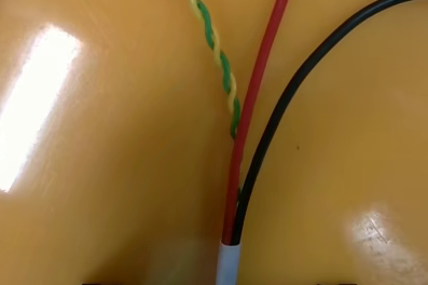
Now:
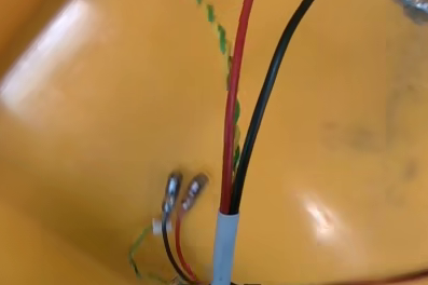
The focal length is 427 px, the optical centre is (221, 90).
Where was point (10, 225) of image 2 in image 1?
out of view
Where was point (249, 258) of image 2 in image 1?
out of view
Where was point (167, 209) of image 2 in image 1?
out of view
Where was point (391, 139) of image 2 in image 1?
out of view
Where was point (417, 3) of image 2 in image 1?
out of view
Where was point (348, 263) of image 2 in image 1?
out of view
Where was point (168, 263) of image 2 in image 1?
out of view
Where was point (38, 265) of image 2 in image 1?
out of view
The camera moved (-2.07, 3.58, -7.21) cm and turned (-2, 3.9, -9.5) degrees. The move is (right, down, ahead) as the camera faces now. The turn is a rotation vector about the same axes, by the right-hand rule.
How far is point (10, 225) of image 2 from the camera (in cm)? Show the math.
In image 1: out of view, so can't triangulate
Depth ≈ 18.9 cm
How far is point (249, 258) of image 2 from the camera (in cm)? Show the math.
In image 1: out of view, so can't triangulate
Depth ≈ 20.2 cm
